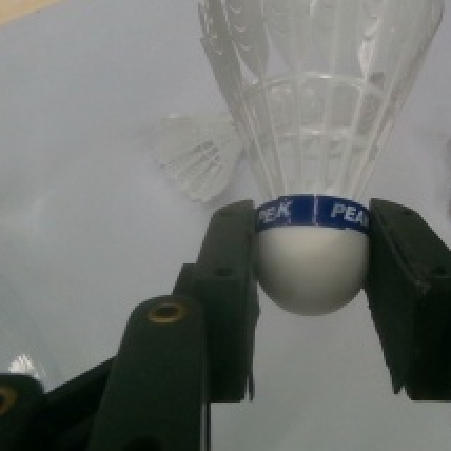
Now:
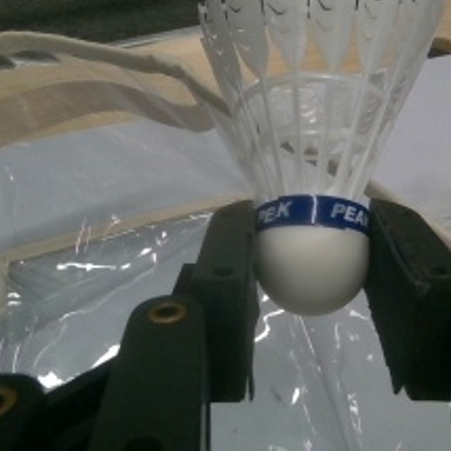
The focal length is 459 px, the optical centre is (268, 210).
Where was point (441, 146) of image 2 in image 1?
[178, 68]
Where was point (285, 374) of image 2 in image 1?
hidden
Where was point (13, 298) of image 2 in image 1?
out of view
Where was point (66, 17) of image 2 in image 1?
out of view
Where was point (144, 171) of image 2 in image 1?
out of view
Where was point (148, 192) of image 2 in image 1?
out of view
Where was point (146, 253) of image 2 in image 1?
out of view
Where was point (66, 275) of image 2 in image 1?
out of view
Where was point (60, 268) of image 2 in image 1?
out of view
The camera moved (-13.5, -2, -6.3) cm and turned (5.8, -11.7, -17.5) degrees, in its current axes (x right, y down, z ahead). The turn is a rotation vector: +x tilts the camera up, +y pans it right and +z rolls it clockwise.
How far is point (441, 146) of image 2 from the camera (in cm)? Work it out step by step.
Same point in image 1: (178, 68)
Lens distortion: small
Corrected for the turn = (178, 68) rotated by (-5.8, 11.7, 17.5) degrees = (311, 112)
Disparity in x = 311 - 441 = -130 px
Pixels from centre = 311 - 268 = 43 px
Depth = (focal length * move right - pixels from centre * move ahead) / disparity = (459 * (-13.5) - 43 * (-6.3)) / (-130) = (-6196.5 - (-270.9)) / (-130) = -5925.6 / (-130) = 45.6 cm
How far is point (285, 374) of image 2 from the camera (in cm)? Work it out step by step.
Same point in image 1: hidden, so can't triangulate
Estimated depth ~ 33.2 cm
